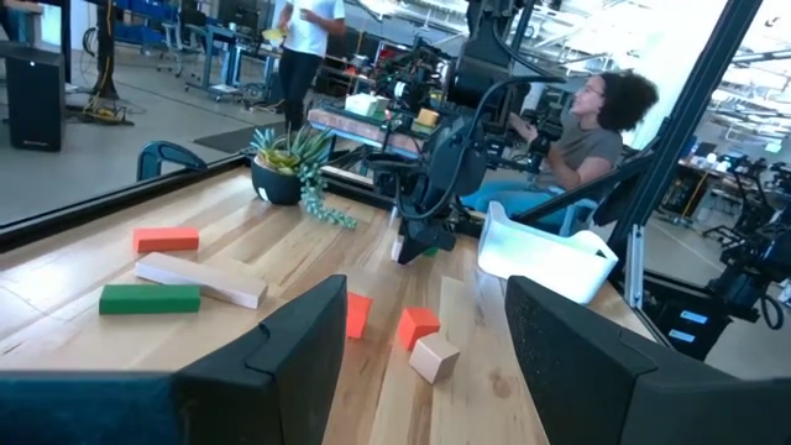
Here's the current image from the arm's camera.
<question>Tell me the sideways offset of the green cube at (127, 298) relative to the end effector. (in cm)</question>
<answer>left by 23.8</answer>
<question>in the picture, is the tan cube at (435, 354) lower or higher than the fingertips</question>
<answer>lower</answer>
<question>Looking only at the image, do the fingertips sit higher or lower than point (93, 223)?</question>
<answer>lower</answer>
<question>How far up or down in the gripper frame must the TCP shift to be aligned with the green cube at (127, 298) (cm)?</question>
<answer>down by 11.6</answer>
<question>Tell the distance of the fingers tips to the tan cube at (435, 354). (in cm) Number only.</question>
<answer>26.3</answer>
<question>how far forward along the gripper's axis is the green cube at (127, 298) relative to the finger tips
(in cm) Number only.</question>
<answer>19.5</answer>
